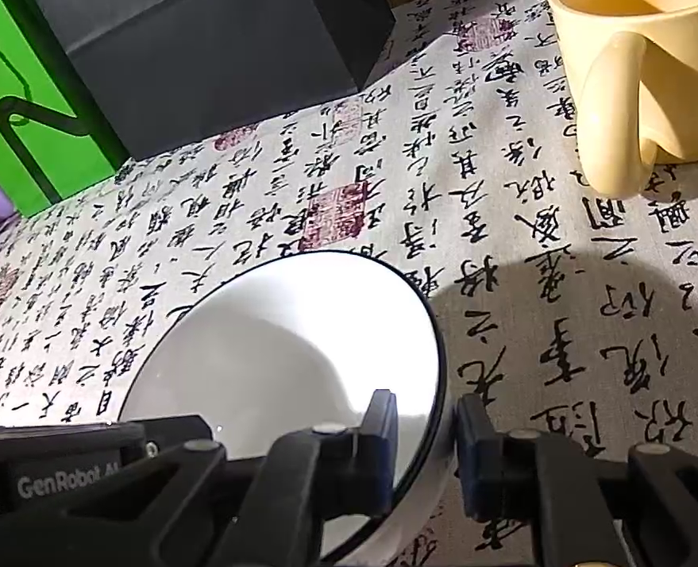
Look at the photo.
The camera is separated from the spot at pixel (45,21) by 47.5 cm.
The camera is separated from the spot at pixel (584,528) by 6.4 cm.
The camera is separated from the spot at pixel (610,337) by 19.6 cm.
The camera is separated from the spot at pixel (228,499) by 8.4 cm.
The camera is separated from the spot at pixel (216,295) by 19.4 cm.
The camera is separated from the spot at pixel (692,268) by 19.7 cm.
Looking through the camera, the spot at pixel (632,283) is about 20.8 cm away.
